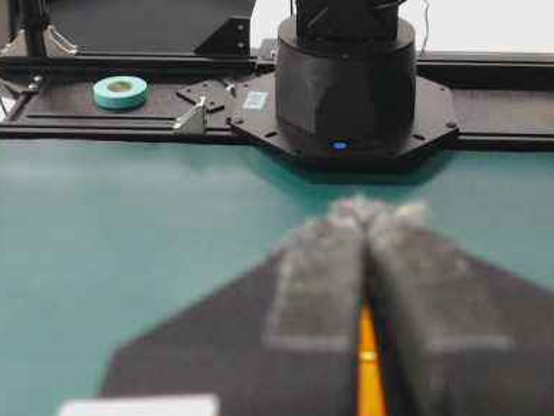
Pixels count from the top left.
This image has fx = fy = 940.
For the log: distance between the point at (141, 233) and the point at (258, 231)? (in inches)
3.4
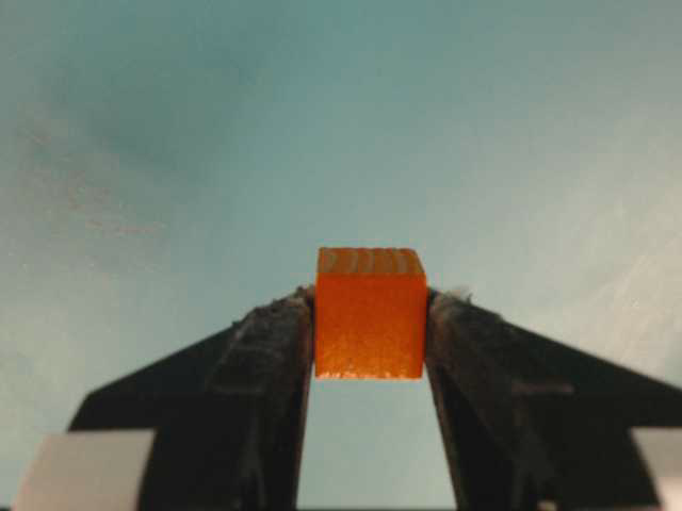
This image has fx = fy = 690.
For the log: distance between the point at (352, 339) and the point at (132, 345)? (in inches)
9.4
